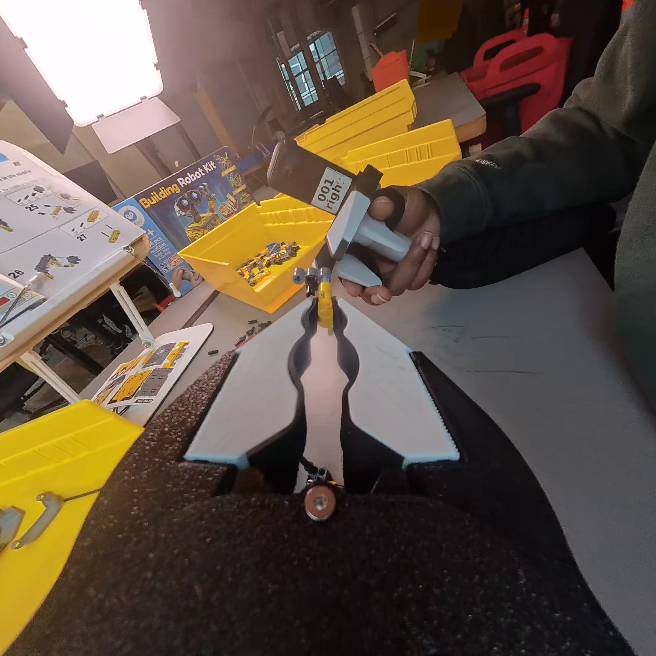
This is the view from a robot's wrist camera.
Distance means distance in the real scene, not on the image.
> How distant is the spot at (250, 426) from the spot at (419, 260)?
It's about 22.2 cm.
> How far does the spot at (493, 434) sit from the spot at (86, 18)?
Somewhere around 76.1 cm.
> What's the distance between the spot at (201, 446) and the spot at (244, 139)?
Estimated: 468.0 cm.
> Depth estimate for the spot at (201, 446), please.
I'd estimate 6.6 cm.
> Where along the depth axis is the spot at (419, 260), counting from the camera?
Looks like 24.8 cm.
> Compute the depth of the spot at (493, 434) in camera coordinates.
Maybe 6.9 cm.
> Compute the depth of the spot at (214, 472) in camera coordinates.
Close to 6.1 cm.
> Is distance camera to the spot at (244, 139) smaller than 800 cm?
Yes
